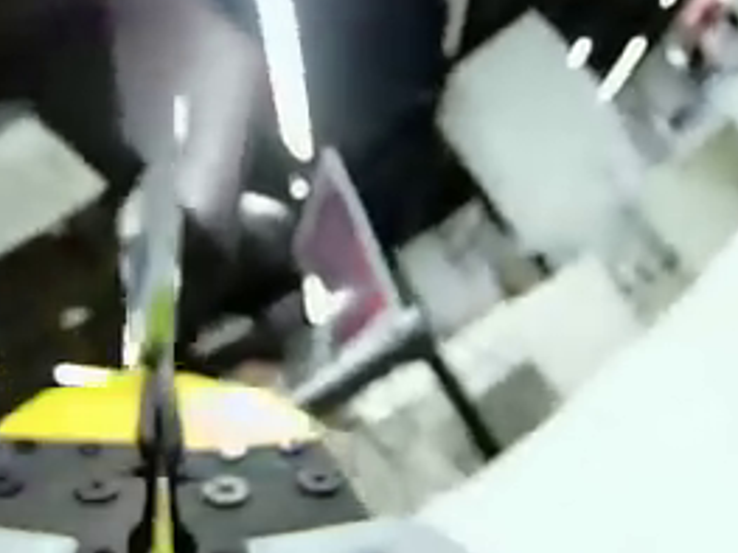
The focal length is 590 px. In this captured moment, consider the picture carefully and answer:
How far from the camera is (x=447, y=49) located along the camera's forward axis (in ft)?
15.041

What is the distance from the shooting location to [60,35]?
2.210m

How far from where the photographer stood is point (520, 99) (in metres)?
4.736

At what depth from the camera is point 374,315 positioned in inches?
32.22

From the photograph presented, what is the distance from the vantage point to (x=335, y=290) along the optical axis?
0.961m

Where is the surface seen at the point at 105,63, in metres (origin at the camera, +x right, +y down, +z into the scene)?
(-1.255, -1.017, 2.530)

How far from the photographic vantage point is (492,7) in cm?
453.8

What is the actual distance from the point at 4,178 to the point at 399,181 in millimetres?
4120

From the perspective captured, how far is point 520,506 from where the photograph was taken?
0.422 m

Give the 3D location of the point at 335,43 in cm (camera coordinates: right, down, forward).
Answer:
(-18.5, -152.1, 374.0)

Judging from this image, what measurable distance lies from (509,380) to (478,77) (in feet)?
11.461

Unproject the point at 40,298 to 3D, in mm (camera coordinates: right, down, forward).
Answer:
(-2500, 269, 4164)

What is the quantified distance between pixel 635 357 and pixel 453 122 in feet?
15.017

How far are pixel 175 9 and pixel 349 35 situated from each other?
326.4cm

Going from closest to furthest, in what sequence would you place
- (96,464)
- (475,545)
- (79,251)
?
(96,464) → (475,545) → (79,251)

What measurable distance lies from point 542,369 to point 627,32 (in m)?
4.219

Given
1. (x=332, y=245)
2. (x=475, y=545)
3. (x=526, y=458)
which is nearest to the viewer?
(x=475, y=545)

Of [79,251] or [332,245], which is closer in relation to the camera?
[332,245]

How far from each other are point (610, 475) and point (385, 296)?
439mm

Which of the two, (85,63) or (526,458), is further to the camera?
(85,63)

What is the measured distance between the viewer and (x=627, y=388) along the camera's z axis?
0.512 m

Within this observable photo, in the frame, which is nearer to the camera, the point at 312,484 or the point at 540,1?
the point at 312,484

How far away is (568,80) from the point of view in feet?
15.380
